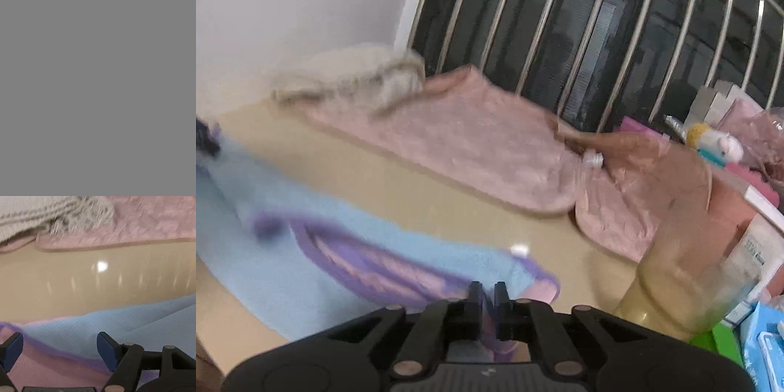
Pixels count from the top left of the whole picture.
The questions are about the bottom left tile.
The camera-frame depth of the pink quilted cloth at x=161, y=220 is 0.37m.
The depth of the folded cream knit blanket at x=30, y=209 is 0.31m.
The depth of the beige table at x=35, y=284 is 0.26m.
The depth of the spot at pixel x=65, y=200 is 0.32m.
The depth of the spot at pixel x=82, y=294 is 0.24m.
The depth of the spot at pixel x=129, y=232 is 0.33m.
